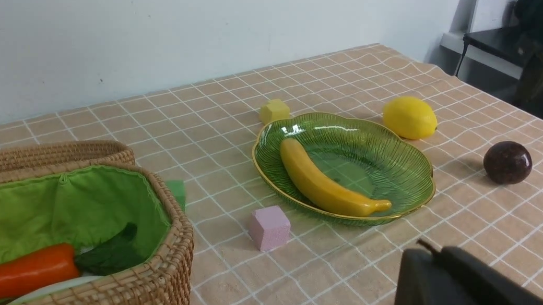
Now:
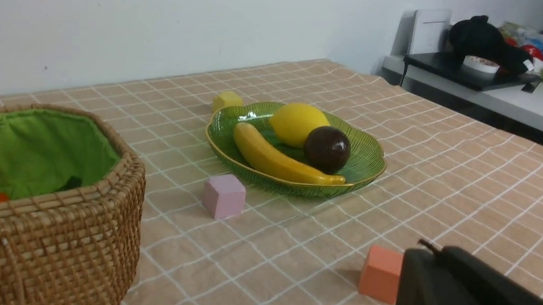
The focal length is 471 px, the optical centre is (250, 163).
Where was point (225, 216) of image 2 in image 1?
[271, 248]
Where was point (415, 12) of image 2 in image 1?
out of view
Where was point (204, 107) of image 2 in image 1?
[252, 115]
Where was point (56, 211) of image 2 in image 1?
[114, 293]
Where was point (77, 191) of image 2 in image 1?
[132, 272]
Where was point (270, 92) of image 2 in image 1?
[318, 92]
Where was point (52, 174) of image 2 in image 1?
[111, 219]
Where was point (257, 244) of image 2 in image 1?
[300, 281]
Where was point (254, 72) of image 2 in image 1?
[303, 67]
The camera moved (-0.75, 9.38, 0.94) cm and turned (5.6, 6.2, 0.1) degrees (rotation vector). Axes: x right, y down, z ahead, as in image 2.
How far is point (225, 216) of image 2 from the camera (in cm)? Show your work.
In image 1: (271, 248)
Lens distortion: small
Corrected for the turn = (271, 248) rotated by (-5.6, -6.2, -0.1) degrees = (220, 297)
Shift in y = 297 - 216 = 81 px
Pixels from centre = 297 - 163 = 134 px
Depth = (focal length * move down - pixels from centre * move ahead) / shift = (471 * 9.38 - 134 * 0.94) / 81 = (4417.98 - 125.96) / 81 = 4292.02 / 81 = 53.0 cm
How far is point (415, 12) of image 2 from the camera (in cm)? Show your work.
In image 1: out of view, so can't triangulate
Depth by eye: about 144.4 cm
